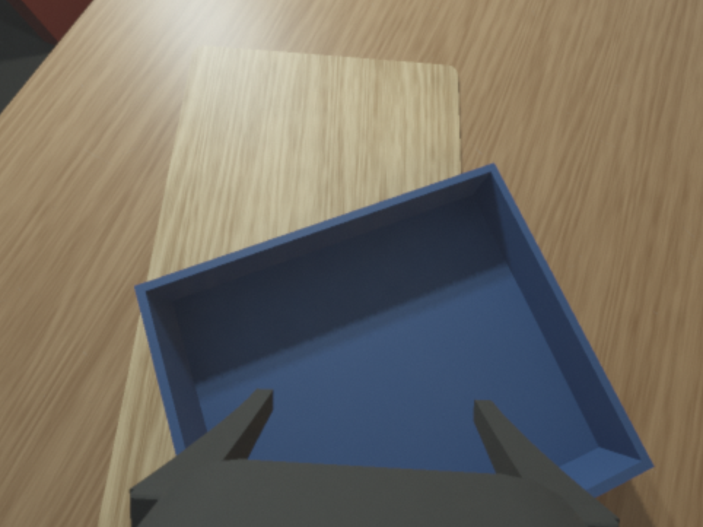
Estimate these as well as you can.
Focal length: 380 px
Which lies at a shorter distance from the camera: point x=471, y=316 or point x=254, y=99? point x=471, y=316
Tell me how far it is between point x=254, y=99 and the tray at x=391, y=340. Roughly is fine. ~0.23 meters
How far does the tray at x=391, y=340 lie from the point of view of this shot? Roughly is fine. ~0.28 meters
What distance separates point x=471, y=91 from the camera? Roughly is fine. ~0.34 meters
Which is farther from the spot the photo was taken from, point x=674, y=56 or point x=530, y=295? point x=674, y=56
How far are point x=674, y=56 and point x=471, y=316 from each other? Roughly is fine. ~0.34 meters
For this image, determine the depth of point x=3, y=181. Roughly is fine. ~0.31 meters
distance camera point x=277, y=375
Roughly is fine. ~0.27 meters
